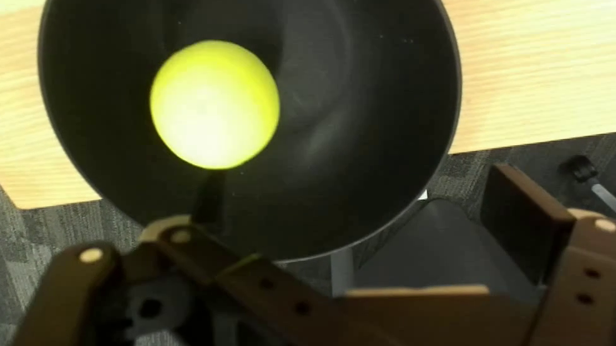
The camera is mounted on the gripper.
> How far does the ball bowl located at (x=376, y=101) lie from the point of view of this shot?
23.7 centimeters.
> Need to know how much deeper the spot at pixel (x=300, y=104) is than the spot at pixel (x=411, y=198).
4.5 centimeters.
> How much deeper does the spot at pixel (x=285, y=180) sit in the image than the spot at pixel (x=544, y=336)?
19.1 centimeters.
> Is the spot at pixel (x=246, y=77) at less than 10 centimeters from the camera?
No.
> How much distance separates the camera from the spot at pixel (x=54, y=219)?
144.8 centimeters.
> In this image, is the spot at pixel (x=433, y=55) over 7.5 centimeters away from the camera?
Yes.
